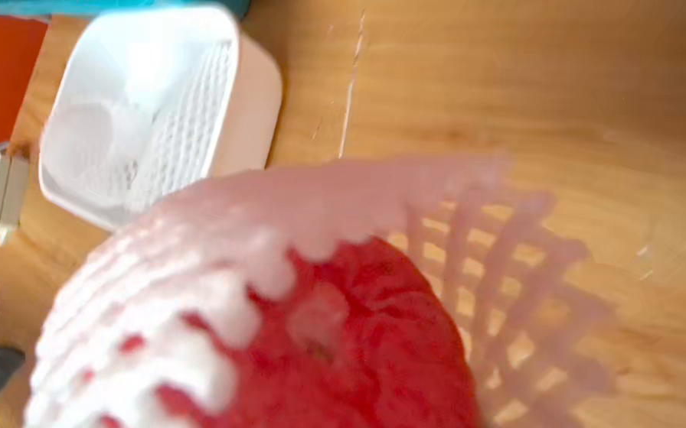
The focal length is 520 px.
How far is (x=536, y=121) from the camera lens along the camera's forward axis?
278mm

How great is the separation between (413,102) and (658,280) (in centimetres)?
14.9

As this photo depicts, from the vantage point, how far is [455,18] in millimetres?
313

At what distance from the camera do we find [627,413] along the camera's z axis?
241mm

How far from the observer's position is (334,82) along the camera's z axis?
35.6 centimetres

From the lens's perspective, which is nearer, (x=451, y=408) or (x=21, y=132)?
(x=451, y=408)

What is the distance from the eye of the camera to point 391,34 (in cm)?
33.7

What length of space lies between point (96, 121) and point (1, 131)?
14.03 inches

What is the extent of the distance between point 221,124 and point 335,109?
0.081m

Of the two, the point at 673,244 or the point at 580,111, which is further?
the point at 580,111

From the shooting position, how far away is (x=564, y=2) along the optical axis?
0.916 feet

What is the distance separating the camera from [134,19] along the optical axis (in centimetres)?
40.6

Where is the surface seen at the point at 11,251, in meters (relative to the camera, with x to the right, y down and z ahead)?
(-0.400, 0.041, 0.585)

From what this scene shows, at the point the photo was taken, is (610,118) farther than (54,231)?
No

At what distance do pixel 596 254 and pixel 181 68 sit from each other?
324mm

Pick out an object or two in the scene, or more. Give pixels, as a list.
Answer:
- foam net (135, 336)
- red apple (351, 416)

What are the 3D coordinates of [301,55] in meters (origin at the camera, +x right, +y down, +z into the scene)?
(-0.033, -0.113, 0.378)

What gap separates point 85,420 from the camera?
7.4 centimetres
